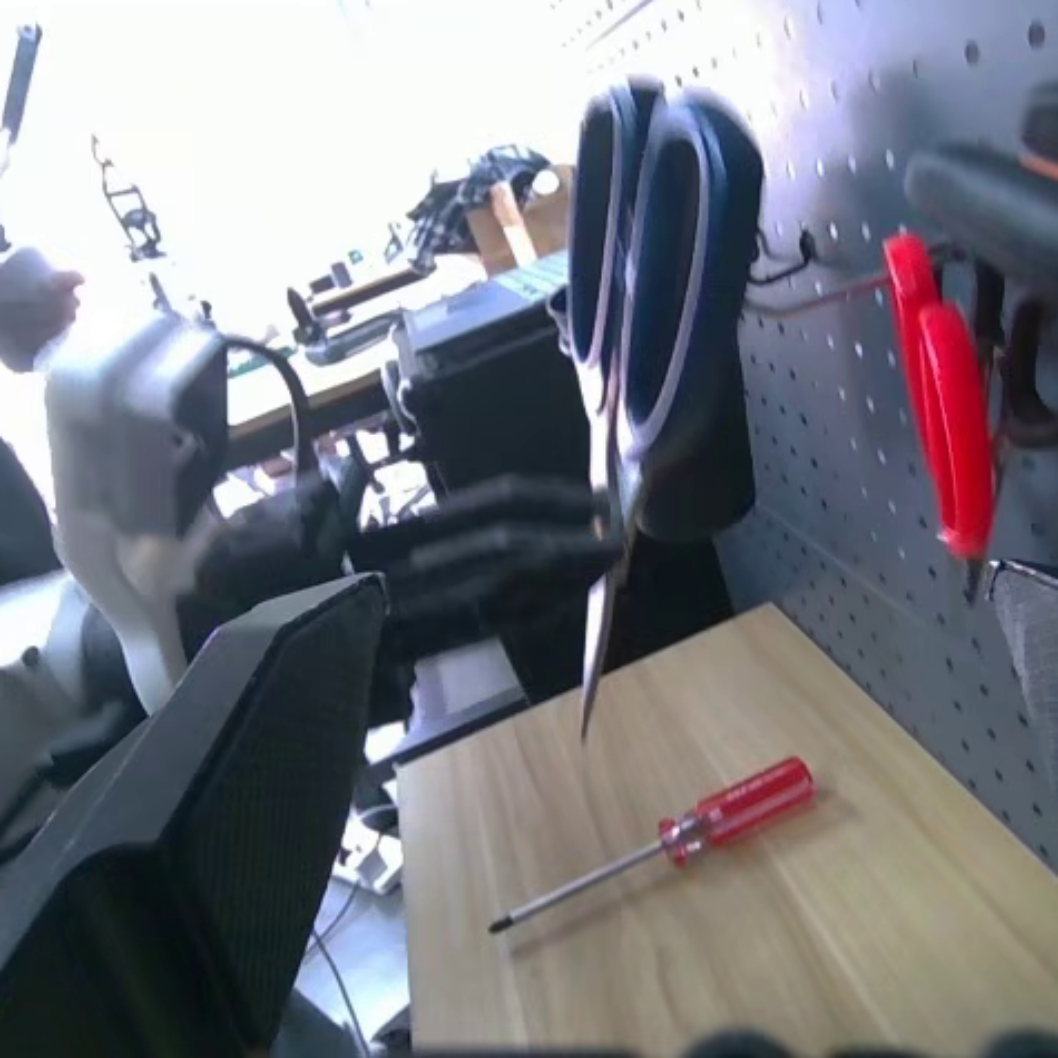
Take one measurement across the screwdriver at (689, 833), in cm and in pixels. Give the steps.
True span ≈ 17.8 cm
Edge pixels: (488, 929), (812, 775)
Span in pixels = √((812 - 488)² + (929 - 775)²) = 359 px
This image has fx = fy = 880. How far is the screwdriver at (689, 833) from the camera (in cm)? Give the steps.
Depth = focal length × true span / span in pixels = 880 × 17.8 / 359 = 43.6 cm
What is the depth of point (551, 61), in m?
0.609
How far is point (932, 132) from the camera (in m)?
0.252
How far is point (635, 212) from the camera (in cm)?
18.1
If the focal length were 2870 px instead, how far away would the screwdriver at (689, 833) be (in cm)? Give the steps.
Depth = focal length × true span / span in pixels = 2870 × 17.8 / 359 = 142.3 cm
